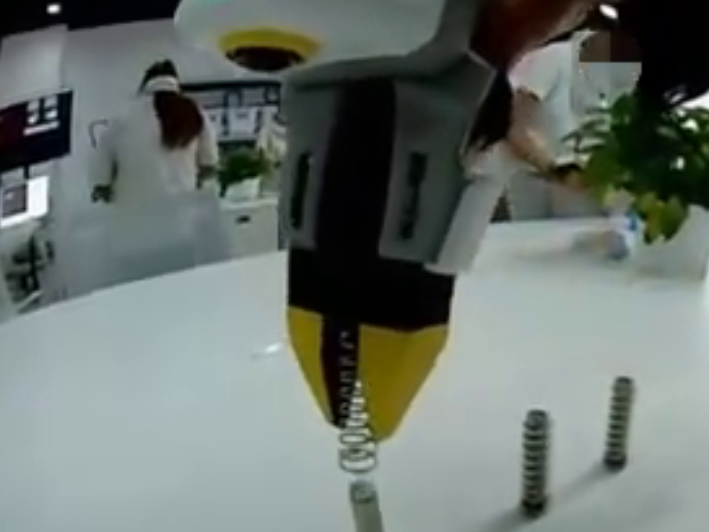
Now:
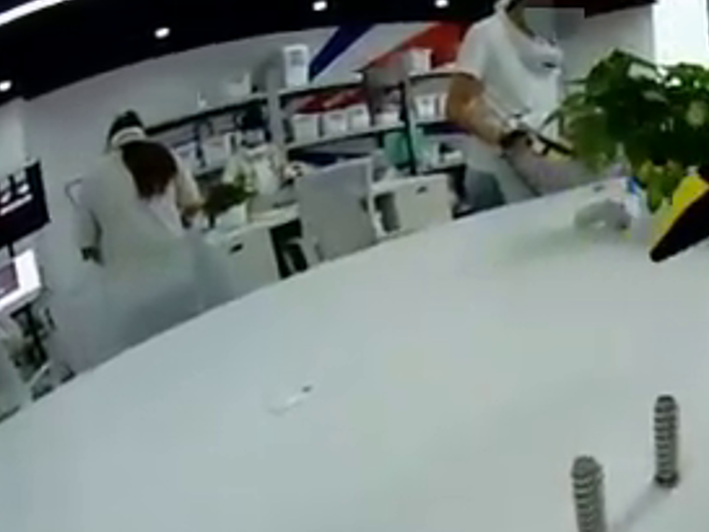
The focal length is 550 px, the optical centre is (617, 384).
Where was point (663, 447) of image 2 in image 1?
[616, 428]
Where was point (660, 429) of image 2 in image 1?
[616, 408]
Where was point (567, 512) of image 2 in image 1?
[514, 467]
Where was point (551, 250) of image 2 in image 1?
[547, 266]
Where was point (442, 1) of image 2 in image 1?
hidden
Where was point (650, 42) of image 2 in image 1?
hidden
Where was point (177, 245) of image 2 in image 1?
[188, 201]
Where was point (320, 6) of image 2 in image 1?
hidden
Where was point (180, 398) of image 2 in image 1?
[166, 330]
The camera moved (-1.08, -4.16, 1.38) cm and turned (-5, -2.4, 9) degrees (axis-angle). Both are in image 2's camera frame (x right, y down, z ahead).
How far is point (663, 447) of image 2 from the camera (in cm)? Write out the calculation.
In image 1: (616, 428)
Lens distortion: small
With the camera's turn undone = (616, 428) rotated by (5, 2.4, -9) degrees = (642, 378)
Disparity in y = 378 - 447 = -69 px
Pixels from centre = 378 - 384 = -6 px
Depth = (focal length * move down - pixels from centre * move ahead) / disparity = (550 * (-4.16) - (-6) * 1.38) / (-69) = (-2288 - (-8.28)) / (-69) = -2279.72 / (-69) = 33.0 cm
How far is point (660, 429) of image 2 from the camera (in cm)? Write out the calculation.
In image 1: (616, 408)
Lens distortion: small
With the camera's turn undone = (616, 408) rotated by (5, 2.4, -9) degrees = (639, 358)
Disparity in y = 358 - 429 = -71 px
Pixels from centre = 358 - 384 = -26 px
Depth = (focal length * move down - pixels from centre * move ahead) / disparity = (550 * (-4.16) - (-26) * 1.38) / (-71) = (-2288 - (-35.88)) / (-71) = -2252.12 / (-71) = 31.7 cm
